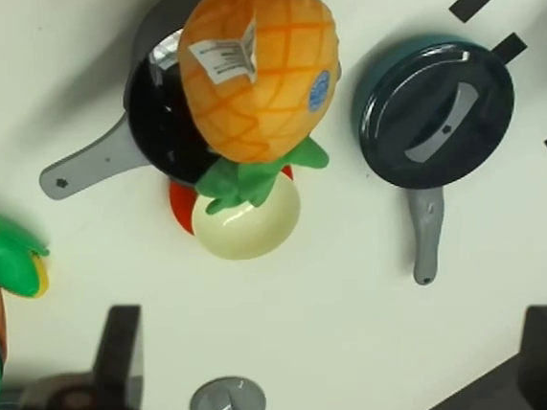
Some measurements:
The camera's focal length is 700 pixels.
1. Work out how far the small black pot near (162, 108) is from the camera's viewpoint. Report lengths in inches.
about 16.6 inches
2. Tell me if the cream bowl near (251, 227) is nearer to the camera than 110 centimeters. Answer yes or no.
yes
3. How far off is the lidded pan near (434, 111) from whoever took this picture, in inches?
about 20.4 inches
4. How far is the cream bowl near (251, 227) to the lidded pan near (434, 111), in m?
about 0.154 meters
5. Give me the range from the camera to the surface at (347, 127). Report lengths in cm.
about 54.3 centimeters
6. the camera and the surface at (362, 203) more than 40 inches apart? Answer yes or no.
no
